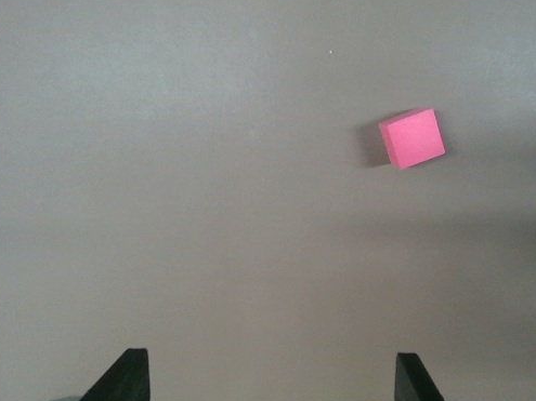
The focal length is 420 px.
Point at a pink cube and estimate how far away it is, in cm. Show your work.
Location: (412, 137)
Edge pixels: (385, 147), (438, 129)
Apparent size = sqrt((438 - 385)^2 + (147 - 129)^2) = 56 px
Actual size ≈ 6.7 cm
Depth = focal length * actual size / apparent size = 420 * 6.7 / 56 = 50.2 cm
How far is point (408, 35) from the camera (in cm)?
54.3
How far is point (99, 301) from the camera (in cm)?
64.3
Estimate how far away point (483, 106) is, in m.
0.56
